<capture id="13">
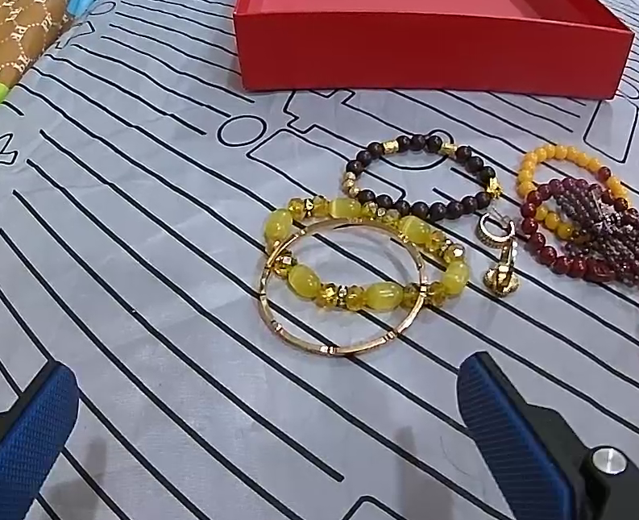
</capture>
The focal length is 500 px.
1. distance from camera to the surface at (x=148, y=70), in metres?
approx. 0.290 m
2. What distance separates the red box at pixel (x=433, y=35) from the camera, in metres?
approx. 0.245 m
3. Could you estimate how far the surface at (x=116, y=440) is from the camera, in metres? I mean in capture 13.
approx. 0.151 m
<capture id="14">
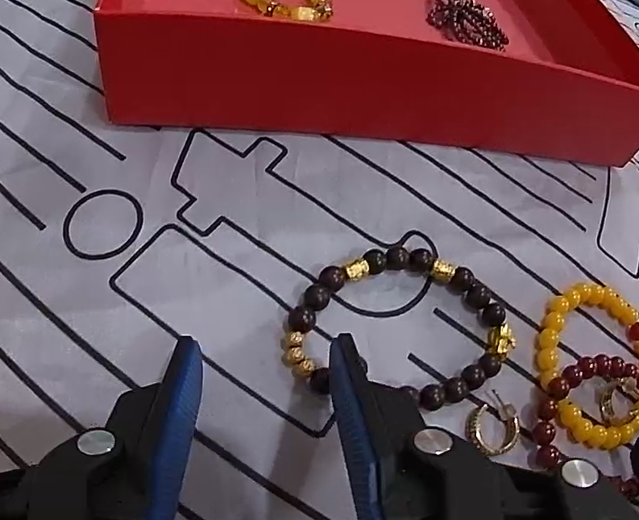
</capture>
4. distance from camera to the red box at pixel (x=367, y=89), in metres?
approx. 0.160 m
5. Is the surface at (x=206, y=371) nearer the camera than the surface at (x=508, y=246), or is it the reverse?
the surface at (x=206, y=371)
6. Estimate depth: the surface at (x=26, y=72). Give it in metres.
approx. 0.166 m
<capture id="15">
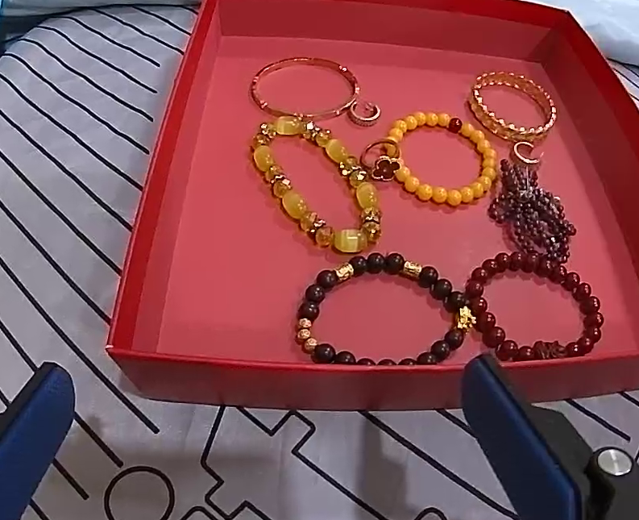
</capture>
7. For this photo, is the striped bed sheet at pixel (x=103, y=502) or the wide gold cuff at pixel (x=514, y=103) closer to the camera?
the striped bed sheet
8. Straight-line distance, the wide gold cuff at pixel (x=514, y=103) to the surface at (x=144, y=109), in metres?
approx. 0.225 m
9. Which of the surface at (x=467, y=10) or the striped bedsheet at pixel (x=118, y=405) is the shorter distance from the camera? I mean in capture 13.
the striped bedsheet at pixel (x=118, y=405)
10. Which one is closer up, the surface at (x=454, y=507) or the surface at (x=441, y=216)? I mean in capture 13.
the surface at (x=454, y=507)
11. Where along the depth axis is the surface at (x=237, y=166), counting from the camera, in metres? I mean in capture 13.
approx. 0.234 m
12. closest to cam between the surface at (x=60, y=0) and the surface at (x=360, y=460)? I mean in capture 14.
the surface at (x=360, y=460)
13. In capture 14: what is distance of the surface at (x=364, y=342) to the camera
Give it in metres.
approx. 0.147 m
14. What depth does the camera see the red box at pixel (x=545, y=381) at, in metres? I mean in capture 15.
approx. 0.157 m
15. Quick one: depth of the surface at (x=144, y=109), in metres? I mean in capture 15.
approx. 0.257 m
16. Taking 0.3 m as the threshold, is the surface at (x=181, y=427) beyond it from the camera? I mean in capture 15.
no
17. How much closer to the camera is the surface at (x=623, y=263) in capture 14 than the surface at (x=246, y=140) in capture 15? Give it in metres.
0.057 m
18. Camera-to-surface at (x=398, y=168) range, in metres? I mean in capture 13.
approx. 0.234 m
